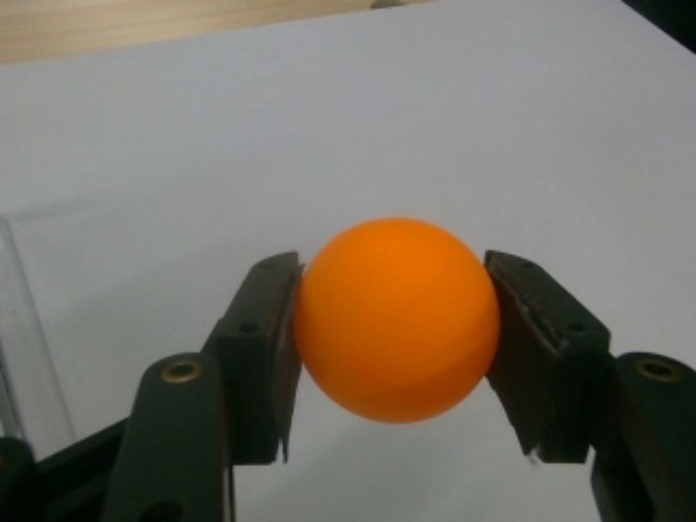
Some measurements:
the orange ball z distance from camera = 6.9 cm
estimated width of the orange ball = 3.5 cm
